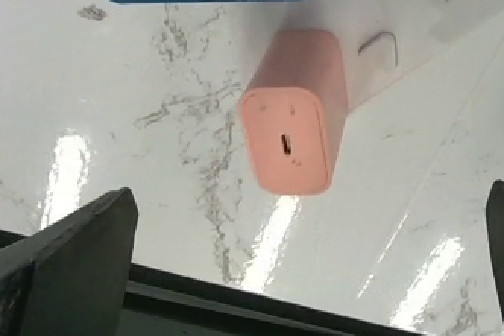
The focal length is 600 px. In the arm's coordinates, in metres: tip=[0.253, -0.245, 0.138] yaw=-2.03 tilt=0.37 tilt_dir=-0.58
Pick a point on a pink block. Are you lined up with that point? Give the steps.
Pink block: at (295, 134)
Spot straight below the gripper: (305, 125)
Offset right in the image ≈ -0.002 m
Offset up in the image ≈ -0.004 m
Image right, in the arm's axes = (cos(yaw), sin(yaw)) = (cos(-2.03), sin(-2.03)) = (-0.443, -0.896)
Image up, in the arm's axes = (-sin(yaw), cos(yaw)) = (0.896, -0.443)
Move = offset right × image right + offset up × image up = -0.002 × (-0.443, -0.896) + (-0.004) × (0.896, -0.443) = (-0.003, 0.004) m
Target = tip + move = (0.253, -0.245) + (-0.003, 0.004) = (0.250, -0.241) m
Length of the move = √((-0.003)² + 0.004²) = 0.005 m
Lined up (within 0.02 m)? 0.005 < 0.02, so yes
